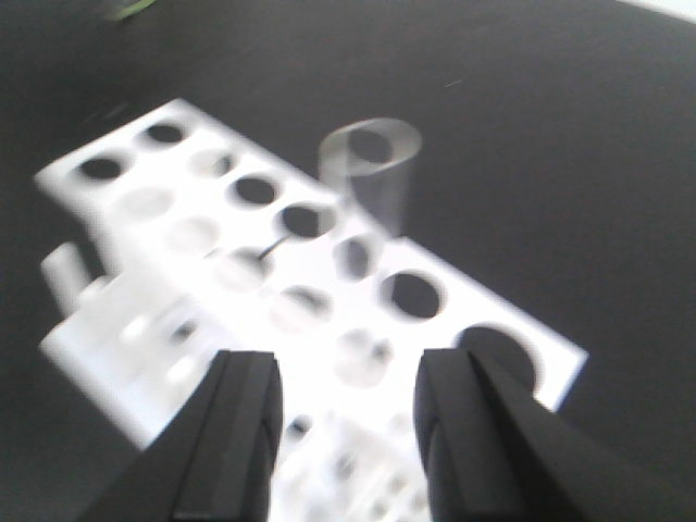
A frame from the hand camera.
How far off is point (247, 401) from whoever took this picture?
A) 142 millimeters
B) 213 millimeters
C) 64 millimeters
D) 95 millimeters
D
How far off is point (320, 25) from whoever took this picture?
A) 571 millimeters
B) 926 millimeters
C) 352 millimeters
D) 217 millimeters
A
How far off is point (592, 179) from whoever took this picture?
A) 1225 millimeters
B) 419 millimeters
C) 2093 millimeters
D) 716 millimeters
B
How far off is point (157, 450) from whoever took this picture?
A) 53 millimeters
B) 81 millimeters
B
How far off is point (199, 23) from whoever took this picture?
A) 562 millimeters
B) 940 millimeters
A
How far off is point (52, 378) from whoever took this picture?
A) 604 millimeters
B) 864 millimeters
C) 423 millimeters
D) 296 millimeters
D
